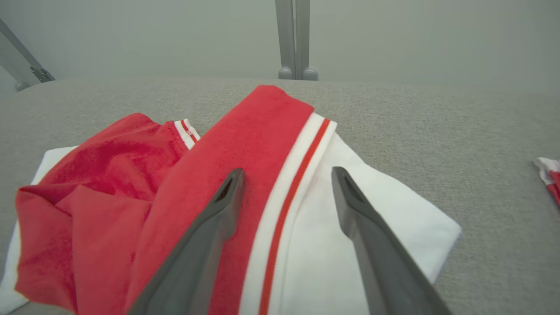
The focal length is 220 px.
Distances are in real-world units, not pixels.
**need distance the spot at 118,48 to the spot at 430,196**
Straight line: 0.887 m.

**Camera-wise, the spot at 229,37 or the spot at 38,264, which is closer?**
Looks like the spot at 38,264.

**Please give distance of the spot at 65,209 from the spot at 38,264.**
Around 0.035 m.

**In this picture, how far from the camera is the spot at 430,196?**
Depth: 0.163 m.

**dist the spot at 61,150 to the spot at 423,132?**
I'd say 0.354 m.

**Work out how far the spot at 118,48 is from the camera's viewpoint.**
Roughly 0.670 m from the viewpoint.

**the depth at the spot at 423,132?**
Roughly 0.210 m from the viewpoint.

